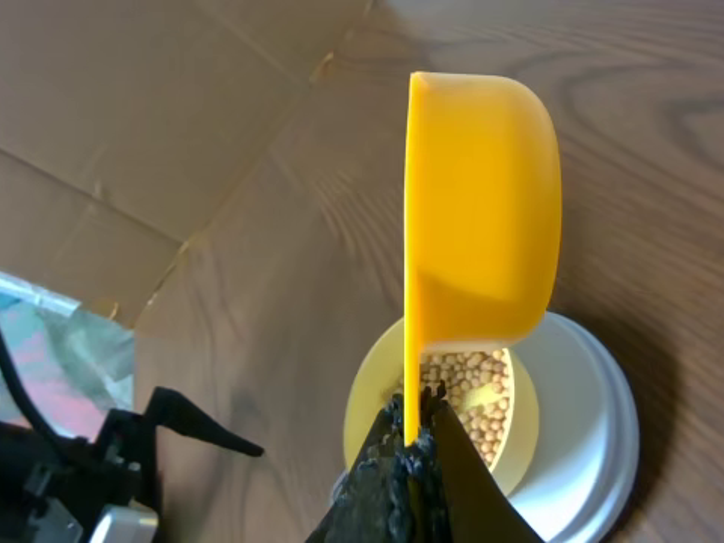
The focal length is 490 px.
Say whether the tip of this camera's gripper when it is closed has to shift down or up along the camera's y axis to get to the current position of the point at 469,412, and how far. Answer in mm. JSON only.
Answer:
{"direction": "down", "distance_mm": 47}

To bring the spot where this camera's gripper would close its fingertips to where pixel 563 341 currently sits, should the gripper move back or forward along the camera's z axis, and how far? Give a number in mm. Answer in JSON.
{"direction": "forward", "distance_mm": 173}

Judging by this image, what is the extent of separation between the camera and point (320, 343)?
51.1 cm

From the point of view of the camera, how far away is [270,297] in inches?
25.28

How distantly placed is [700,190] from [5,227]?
3.342 ft

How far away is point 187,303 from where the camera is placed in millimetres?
858

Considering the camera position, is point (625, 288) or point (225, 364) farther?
point (225, 364)

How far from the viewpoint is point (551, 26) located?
474 mm

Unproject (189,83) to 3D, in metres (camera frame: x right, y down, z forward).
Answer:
(-0.298, -0.327, 0.872)

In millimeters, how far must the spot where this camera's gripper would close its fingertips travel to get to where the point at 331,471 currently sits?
348

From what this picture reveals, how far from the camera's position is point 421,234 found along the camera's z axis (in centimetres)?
8.7

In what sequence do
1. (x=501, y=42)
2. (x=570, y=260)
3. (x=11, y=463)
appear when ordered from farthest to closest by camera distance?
(x=501, y=42) → (x=570, y=260) → (x=11, y=463)

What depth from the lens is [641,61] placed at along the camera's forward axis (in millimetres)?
367

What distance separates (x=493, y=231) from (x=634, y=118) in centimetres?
33.4

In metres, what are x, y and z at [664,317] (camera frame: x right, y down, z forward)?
(0.174, 0.027, 0.268)

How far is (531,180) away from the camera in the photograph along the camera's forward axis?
89 mm

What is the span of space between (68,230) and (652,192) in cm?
94.4

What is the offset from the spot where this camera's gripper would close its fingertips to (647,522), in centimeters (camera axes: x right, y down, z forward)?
(13.4, 9.0, 13.6)

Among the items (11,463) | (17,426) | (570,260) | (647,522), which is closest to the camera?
(647,522)

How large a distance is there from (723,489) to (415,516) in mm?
233

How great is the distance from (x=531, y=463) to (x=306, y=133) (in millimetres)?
690

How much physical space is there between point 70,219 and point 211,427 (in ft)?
2.466

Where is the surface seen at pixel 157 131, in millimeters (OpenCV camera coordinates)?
(-359, -247, 892)

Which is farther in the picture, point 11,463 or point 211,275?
point 211,275

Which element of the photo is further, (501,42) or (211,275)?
(211,275)

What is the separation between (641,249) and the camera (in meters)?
0.298

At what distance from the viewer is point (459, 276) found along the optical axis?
8.8 cm
